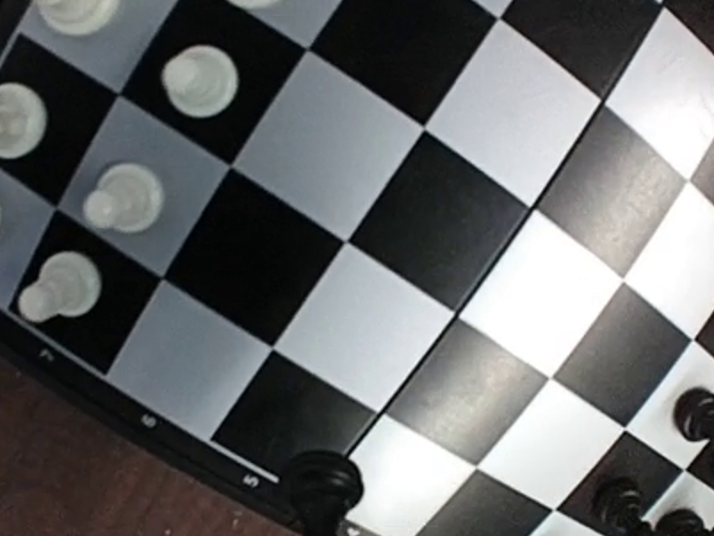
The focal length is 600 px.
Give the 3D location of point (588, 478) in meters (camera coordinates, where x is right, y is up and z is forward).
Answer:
(0.068, -0.061, 0.159)

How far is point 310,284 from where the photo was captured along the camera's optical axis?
14.0cm

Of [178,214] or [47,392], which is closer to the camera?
[178,214]

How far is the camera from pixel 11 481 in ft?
0.549

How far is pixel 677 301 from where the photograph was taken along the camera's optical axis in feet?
0.485

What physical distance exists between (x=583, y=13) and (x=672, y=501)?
0.481ft

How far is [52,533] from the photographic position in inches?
6.81

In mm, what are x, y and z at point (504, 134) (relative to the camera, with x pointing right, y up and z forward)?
(34, 31, 134)

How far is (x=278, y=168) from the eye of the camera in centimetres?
13.3

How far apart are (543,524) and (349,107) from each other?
5.11 inches

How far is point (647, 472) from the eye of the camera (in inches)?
6.33

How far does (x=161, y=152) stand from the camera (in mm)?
130

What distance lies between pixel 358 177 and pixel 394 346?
0.137 feet

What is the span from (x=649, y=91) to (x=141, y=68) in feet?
0.401

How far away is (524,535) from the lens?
163mm

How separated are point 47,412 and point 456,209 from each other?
0.132 m

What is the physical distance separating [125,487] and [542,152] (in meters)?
0.154

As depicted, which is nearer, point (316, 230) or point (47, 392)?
point (316, 230)

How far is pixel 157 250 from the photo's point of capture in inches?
5.35

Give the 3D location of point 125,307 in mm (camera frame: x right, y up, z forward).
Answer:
(-56, -10, 139)
